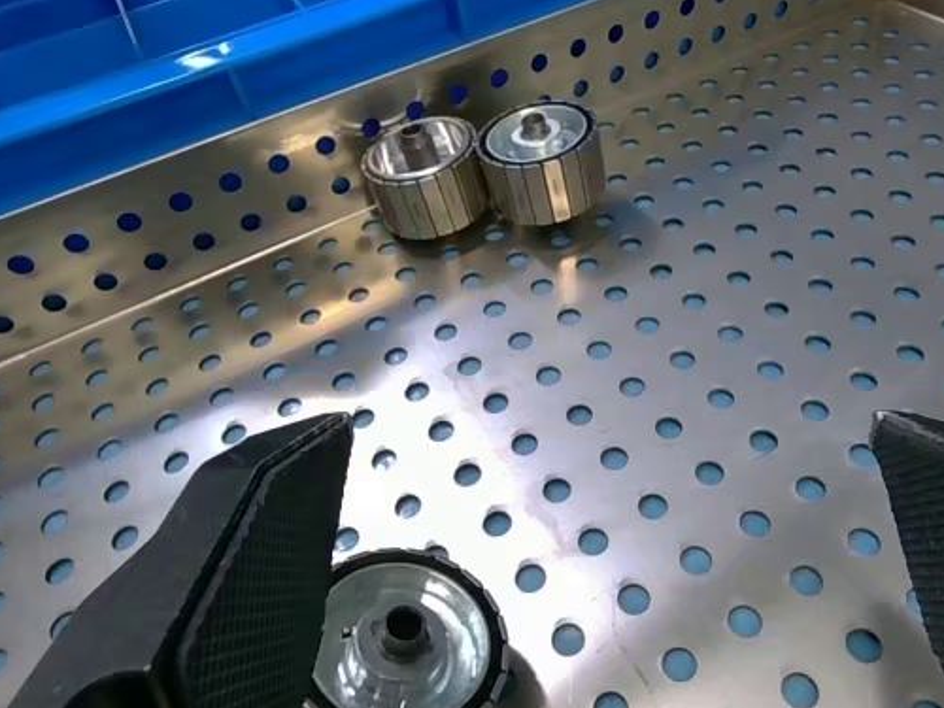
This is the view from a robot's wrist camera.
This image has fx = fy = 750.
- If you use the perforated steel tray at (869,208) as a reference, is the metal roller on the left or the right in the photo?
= left
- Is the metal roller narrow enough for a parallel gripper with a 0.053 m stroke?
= yep
